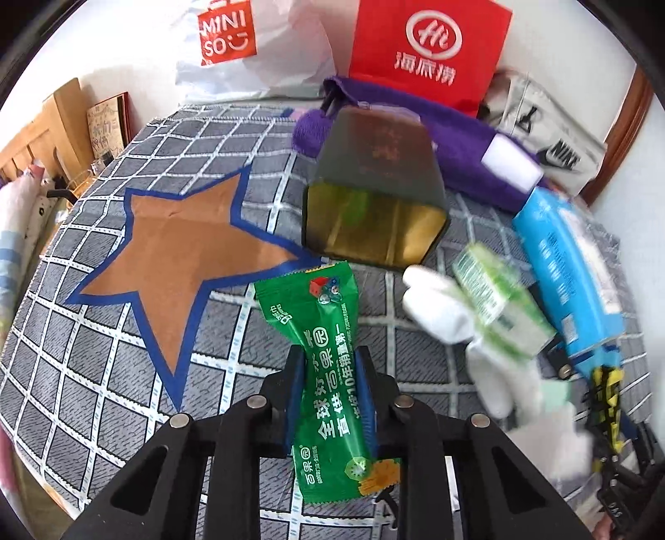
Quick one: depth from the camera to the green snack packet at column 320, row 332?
115 millimeters.
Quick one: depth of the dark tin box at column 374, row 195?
119 millimeters.
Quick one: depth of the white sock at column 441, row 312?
122 millimeters.
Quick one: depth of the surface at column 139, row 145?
215 millimeters.
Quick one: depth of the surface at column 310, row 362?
111 millimeters.
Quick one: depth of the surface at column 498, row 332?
107 millimeters.
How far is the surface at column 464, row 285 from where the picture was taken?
140 millimeters.
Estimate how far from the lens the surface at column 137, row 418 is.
100 millimeters.
